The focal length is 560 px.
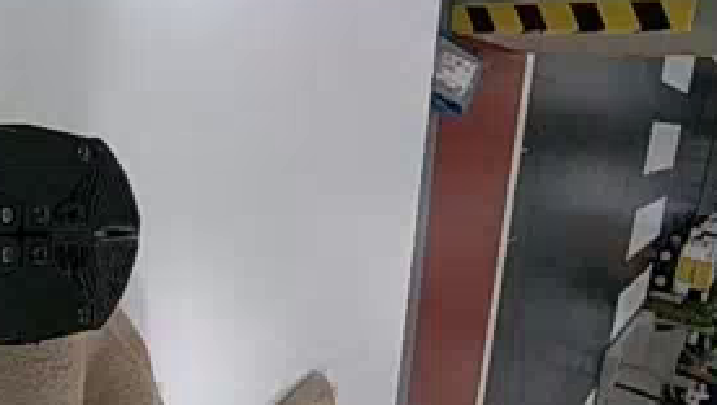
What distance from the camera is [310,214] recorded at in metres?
0.442

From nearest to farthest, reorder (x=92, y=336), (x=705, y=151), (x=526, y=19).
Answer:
(x=92, y=336) < (x=526, y=19) < (x=705, y=151)

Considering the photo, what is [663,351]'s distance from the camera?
8530 mm

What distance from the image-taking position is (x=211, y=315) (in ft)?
1.227

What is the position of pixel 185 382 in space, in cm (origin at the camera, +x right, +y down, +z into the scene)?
(-11.6, 12.1, 36.4)

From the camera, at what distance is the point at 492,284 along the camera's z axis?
3.059 meters

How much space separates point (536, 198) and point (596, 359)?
3.181 metres

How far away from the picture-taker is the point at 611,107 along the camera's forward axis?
450.6 cm

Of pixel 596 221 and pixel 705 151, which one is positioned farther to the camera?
pixel 705 151

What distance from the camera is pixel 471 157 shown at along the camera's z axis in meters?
2.564

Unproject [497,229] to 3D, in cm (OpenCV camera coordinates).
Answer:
(71.7, 14.6, 296.7)

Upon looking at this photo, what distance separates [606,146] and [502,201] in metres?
2.061

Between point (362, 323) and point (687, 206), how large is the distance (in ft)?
33.812

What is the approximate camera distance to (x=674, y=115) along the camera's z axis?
6906 millimetres

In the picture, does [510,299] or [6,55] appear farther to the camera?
[510,299]

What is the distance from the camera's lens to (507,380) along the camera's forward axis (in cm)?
358.7

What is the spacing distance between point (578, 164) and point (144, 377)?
4.055 meters

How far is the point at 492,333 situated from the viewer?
319.5 centimetres

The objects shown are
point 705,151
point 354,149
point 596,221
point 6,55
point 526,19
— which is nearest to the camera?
point 6,55

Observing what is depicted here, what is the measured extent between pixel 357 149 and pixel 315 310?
5.48 inches

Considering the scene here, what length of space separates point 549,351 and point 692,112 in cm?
540.3

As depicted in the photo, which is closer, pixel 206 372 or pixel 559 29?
pixel 206 372

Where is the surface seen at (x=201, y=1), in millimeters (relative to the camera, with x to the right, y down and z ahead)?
(-92, -117, 330)
